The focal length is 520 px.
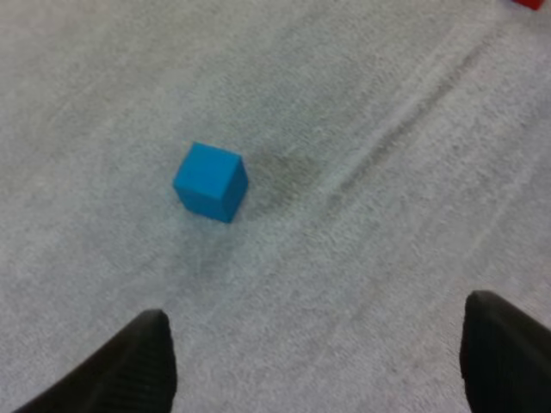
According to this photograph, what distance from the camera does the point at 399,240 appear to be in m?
0.343

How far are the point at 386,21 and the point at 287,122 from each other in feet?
0.396

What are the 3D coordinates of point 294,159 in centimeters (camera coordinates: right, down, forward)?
(0.6, -4.1, 37.7)

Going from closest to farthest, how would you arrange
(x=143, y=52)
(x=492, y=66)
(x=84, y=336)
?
(x=84, y=336), (x=492, y=66), (x=143, y=52)

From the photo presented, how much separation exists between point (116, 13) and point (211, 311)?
0.281 meters

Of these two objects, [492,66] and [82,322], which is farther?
[492,66]

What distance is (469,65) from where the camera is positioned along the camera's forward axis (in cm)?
39.6

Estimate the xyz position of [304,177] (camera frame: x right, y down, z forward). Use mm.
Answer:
(13, -27, 370)

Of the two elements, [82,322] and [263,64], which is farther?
[263,64]

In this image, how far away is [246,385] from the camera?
314 millimetres

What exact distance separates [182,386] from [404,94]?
25.6cm

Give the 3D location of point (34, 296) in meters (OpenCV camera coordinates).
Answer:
(-0.167, 0.054, 0.352)

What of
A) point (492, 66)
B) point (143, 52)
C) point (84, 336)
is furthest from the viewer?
point (143, 52)

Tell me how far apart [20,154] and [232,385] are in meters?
0.242

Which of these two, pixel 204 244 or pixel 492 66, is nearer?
pixel 204 244

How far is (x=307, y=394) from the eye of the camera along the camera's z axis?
30.9 centimetres

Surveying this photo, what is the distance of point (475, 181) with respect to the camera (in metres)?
0.356

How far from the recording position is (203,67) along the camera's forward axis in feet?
1.379

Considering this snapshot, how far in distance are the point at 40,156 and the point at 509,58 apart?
14.16 inches

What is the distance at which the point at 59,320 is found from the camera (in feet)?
1.126

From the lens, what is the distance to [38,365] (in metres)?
0.332

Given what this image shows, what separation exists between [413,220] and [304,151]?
0.092 meters

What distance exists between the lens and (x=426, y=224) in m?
0.346
